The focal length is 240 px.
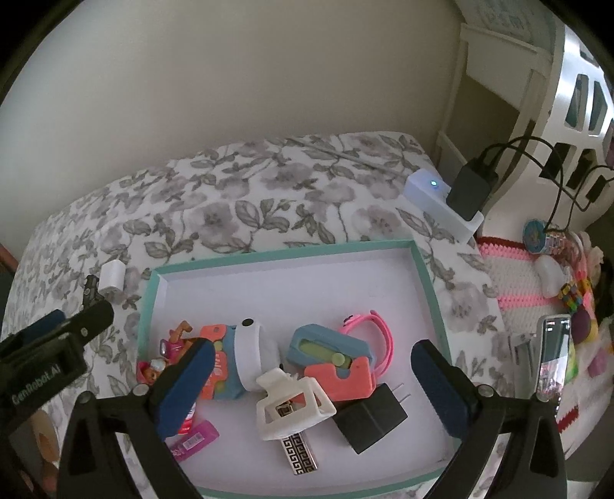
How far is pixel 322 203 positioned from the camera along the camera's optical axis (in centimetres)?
29.1

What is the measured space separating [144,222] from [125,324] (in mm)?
155

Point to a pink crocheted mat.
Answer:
(526, 276)

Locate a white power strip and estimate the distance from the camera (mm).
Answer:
[441, 204], 255 mm

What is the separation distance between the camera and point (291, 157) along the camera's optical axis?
35.0 centimetres

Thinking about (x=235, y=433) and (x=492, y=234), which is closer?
(x=235, y=433)

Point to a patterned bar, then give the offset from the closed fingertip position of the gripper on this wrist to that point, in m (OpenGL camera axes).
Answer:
(299, 455), offset (-0.010, -0.112, -0.018)

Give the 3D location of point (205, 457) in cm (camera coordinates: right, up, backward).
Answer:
(-10.1, -17.8, -15.5)

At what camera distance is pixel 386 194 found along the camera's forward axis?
0.300m

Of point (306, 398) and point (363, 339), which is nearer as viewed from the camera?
point (306, 398)

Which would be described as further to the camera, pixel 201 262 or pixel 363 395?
pixel 201 262

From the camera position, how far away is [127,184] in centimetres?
37.2

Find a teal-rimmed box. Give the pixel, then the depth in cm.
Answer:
(409, 294), 22.7 cm

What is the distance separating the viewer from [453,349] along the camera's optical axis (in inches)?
7.77

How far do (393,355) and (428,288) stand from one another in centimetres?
7.2

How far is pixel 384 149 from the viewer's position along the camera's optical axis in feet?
1.174

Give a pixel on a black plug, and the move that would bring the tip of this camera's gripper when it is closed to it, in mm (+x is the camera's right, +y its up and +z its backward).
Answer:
(370, 418), offset (44, -76, -20)

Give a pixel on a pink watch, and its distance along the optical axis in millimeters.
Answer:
[378,338], 208 millimeters

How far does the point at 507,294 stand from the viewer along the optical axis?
0.233m

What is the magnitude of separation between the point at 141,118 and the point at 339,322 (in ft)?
1.761

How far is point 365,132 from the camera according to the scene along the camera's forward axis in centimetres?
38.8

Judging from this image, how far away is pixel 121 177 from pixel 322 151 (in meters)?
0.498

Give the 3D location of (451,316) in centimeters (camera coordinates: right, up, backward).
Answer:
(14.8, -4.8, -21.4)
